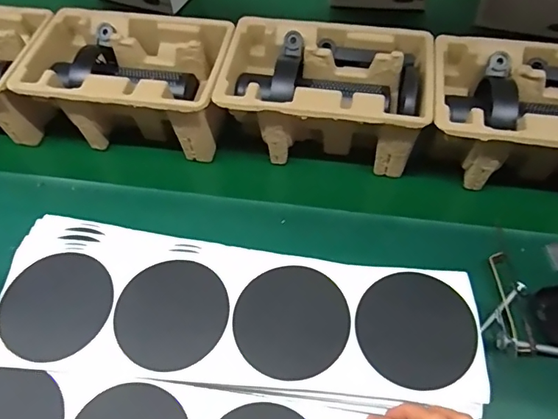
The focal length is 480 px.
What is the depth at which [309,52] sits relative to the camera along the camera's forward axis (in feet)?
1.75

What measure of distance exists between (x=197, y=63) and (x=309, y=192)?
0.20 m

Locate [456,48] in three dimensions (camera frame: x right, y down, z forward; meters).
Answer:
(0.198, -0.179, 0.528)

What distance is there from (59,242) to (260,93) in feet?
0.82

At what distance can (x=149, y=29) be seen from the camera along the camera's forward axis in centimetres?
57.4

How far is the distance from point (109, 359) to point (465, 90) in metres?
0.46

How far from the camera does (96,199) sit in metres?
0.56

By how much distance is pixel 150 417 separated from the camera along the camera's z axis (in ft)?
1.19

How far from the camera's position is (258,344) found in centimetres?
38.6

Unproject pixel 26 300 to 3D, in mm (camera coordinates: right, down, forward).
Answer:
(-216, 78, 409)

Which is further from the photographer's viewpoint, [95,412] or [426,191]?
[426,191]

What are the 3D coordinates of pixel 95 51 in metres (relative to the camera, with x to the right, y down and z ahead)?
(-0.215, -0.186, 0.559)

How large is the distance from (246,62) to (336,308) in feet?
1.09

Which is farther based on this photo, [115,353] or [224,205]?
[224,205]

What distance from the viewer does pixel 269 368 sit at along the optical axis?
14.79 inches

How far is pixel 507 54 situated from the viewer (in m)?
0.51

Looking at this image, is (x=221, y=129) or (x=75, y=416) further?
(x=221, y=129)

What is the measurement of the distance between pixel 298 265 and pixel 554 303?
0.820ft

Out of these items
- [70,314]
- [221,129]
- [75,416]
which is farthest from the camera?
[221,129]

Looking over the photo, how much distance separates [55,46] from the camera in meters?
0.56

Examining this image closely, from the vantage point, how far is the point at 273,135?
20.87 inches

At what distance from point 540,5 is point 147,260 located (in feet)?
2.03

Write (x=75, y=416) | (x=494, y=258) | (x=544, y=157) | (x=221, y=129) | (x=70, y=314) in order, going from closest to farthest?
(x=75, y=416)
(x=70, y=314)
(x=494, y=258)
(x=544, y=157)
(x=221, y=129)
